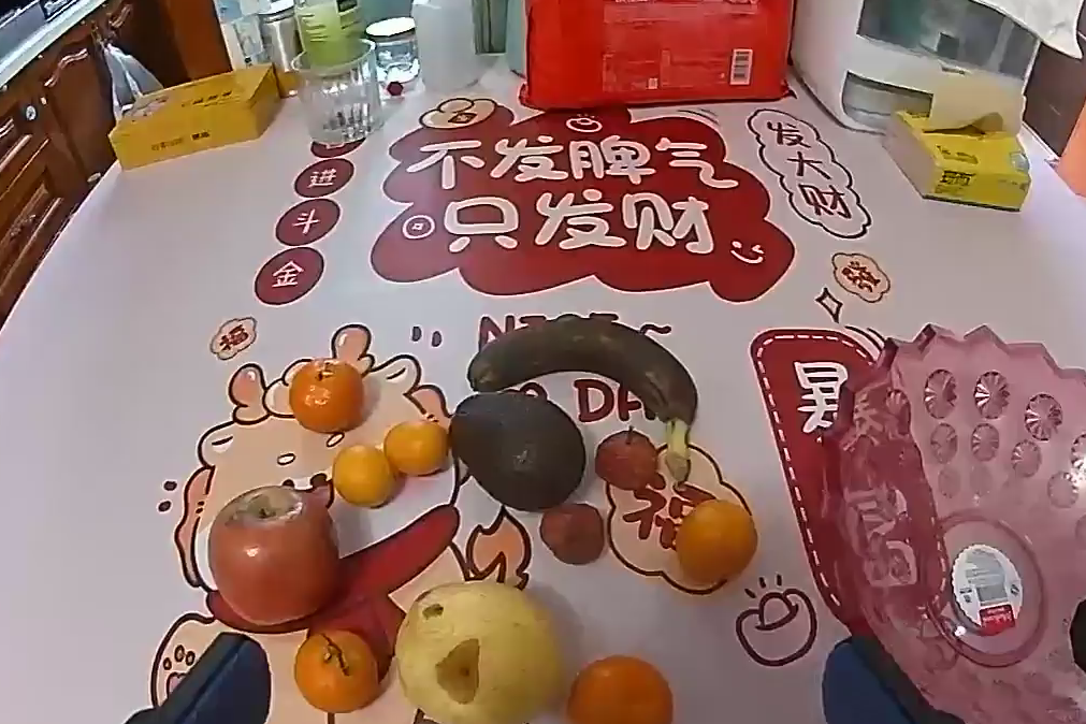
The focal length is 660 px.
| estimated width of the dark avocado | 7.4 cm |
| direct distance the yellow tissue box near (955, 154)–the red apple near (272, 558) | 64.5 cm |
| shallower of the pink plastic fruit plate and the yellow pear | the yellow pear |
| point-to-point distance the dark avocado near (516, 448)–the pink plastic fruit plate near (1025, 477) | 31.7 cm |
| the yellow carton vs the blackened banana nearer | the blackened banana |
